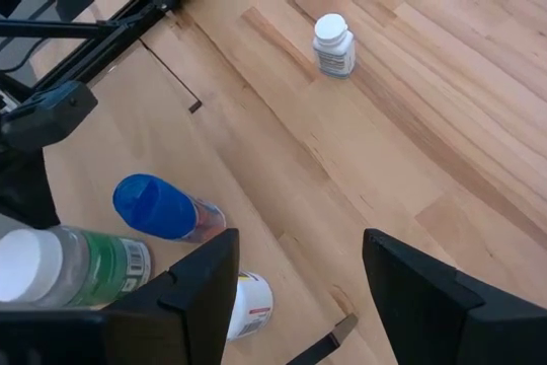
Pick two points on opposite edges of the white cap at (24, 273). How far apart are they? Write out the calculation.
Physical span: about 4.9 cm
Edge pixels: (24, 229), (24, 301)
Span in pixels = 301 - 229 = 72 px
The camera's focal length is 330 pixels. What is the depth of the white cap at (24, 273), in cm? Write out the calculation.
Distance = focal length * physical span / span in pixels = 330 * 4.9 / 72 = 22.5 cm
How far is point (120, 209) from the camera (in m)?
0.240
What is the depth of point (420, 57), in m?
0.457
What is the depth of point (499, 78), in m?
0.417
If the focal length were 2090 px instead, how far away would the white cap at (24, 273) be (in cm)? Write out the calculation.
Distance = focal length * physical span / span in pixels = 2090 * 4.9 / 72 = 142.2 cm
